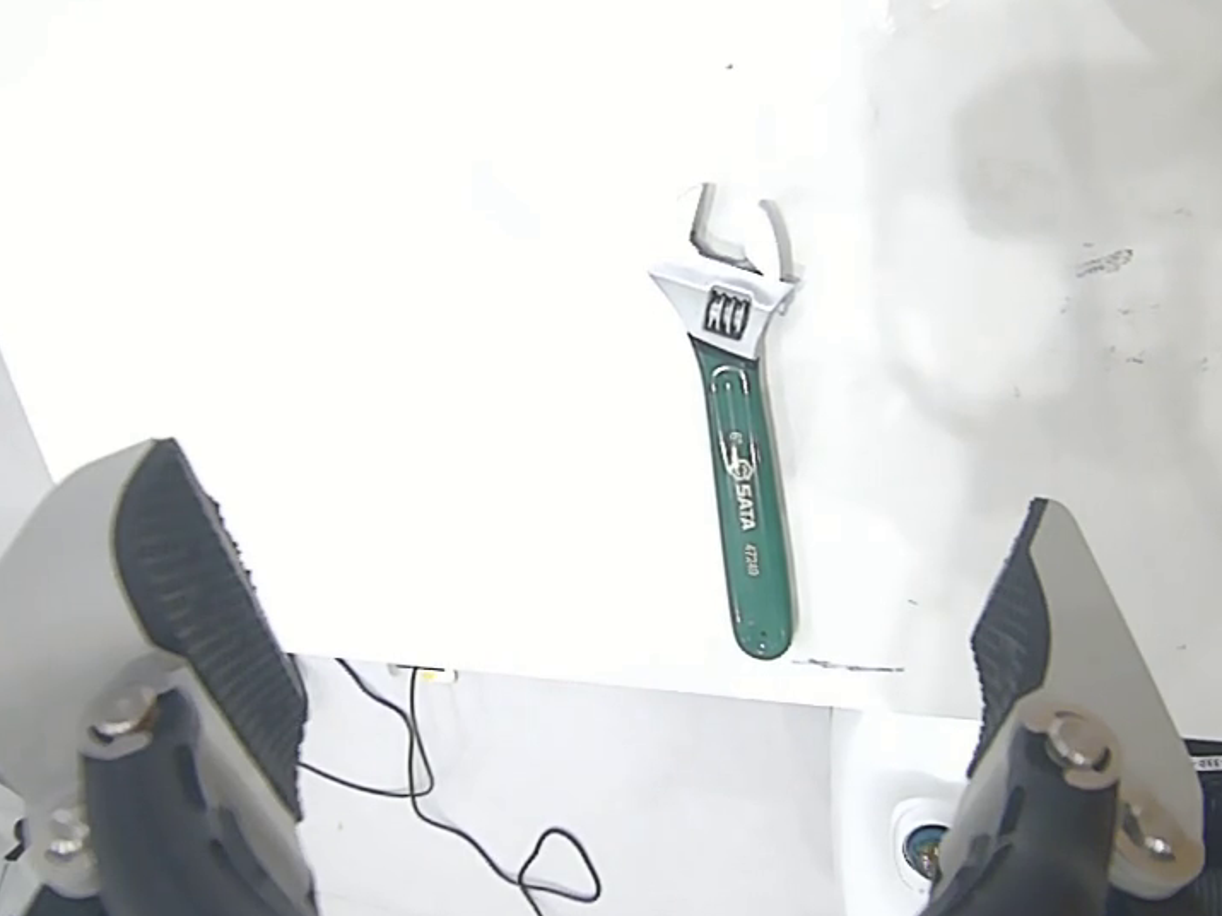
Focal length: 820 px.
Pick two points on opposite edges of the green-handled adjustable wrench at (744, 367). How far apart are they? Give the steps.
Actual size ≈ 12.5 cm
Edges: (702, 184), (791, 572)
Size in pixels = sqrt((791 - 702)^2 + (572 - 184)^2) = 398 px
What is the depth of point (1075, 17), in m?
0.189
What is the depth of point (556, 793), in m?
1.211
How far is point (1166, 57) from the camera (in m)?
0.186
